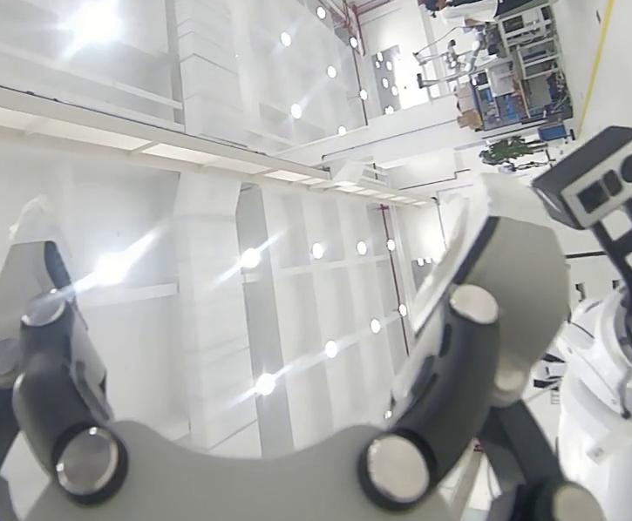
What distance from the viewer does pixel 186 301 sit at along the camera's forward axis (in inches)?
179.42

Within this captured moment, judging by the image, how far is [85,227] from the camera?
3635 millimetres

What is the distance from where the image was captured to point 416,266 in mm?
9227

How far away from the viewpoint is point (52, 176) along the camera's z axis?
3.341 m

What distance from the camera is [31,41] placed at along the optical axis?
126.04 inches

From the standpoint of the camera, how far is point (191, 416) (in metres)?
4.642
